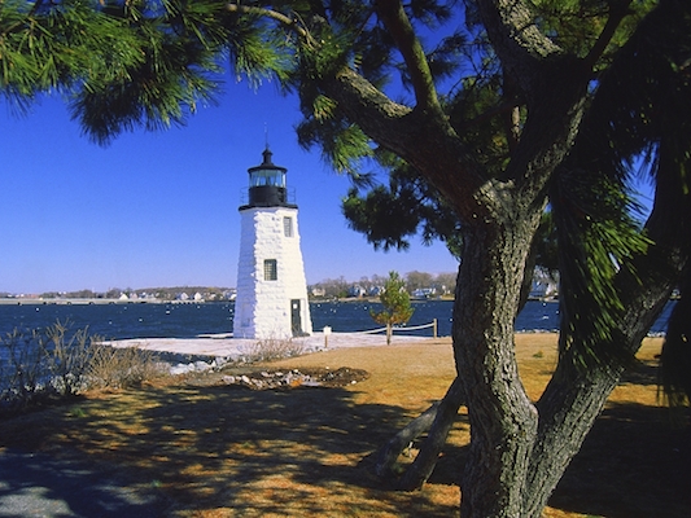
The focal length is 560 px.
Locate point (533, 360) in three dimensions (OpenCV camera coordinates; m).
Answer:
(3.96, 2.17, 12.41)

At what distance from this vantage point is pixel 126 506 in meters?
4.00

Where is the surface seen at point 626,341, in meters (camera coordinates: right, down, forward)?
(0.76, 0.23, 1.62)

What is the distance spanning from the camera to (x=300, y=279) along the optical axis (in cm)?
2222

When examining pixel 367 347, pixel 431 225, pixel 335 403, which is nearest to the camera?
pixel 431 225

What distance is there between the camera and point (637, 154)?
1.60 meters

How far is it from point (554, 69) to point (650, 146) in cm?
117

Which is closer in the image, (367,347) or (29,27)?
(29,27)

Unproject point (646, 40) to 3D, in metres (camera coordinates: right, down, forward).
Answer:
(0.75, -0.55, 1.49)

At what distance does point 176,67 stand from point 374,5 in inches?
50.2

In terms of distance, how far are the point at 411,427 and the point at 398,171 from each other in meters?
2.71

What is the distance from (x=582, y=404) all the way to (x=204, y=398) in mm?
6924

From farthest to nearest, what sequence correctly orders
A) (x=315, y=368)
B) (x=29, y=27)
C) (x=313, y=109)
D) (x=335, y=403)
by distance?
(x=315, y=368) > (x=335, y=403) > (x=313, y=109) > (x=29, y=27)

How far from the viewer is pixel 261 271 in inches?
844

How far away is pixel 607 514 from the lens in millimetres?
4105

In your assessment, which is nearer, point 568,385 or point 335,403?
point 568,385

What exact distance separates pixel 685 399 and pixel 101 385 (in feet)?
30.2

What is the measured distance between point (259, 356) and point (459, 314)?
1210cm

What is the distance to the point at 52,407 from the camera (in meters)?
7.48

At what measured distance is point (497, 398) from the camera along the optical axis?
98.2 inches

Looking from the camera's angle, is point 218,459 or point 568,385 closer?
point 568,385

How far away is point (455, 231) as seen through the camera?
6.13m

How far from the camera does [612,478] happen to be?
16.1ft
